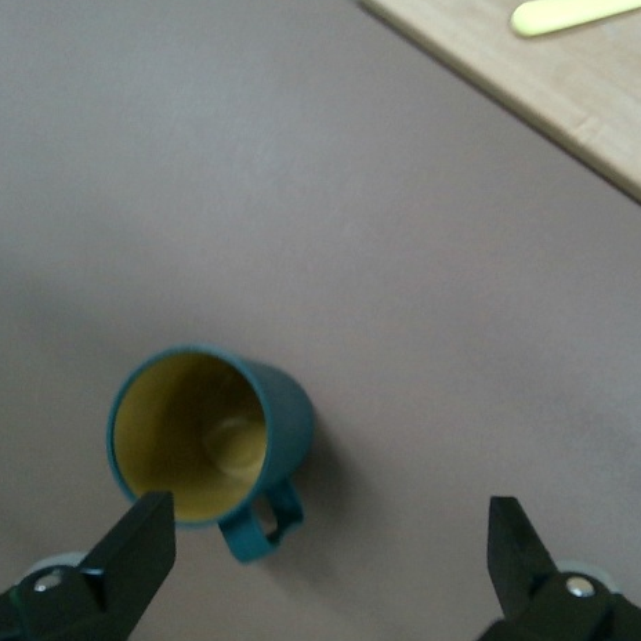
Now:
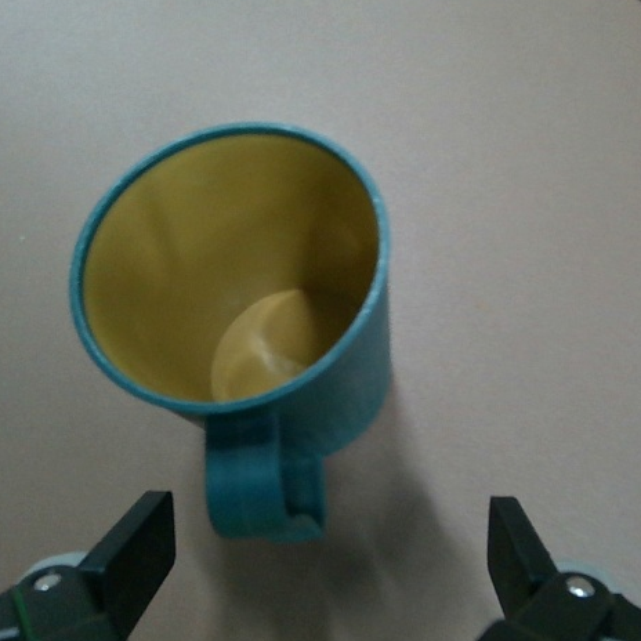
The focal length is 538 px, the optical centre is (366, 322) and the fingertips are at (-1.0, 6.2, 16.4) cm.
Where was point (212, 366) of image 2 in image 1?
[202, 441]
